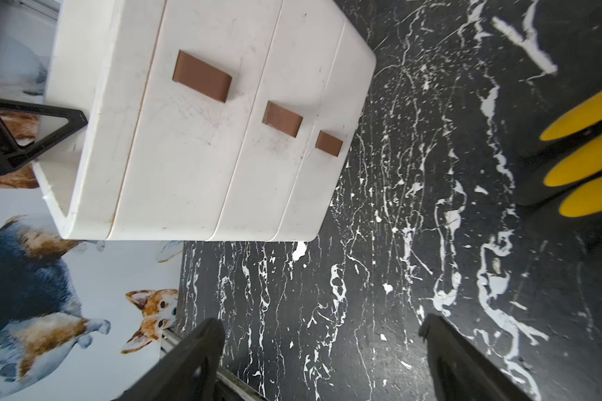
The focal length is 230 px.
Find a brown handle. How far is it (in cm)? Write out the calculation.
Location: (202, 76)
Edge pixels: (195, 90), (208, 64)
Size in pixels = √((208 - 195)² + (90 - 64)²) = 29 px
Actual size ≈ 2.1 cm
Depth = focal length · actual size / size in pixels = 230 · 2.1 / 29 = 16.7 cm
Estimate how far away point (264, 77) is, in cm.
21.1
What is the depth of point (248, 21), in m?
0.187
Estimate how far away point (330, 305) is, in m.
0.314
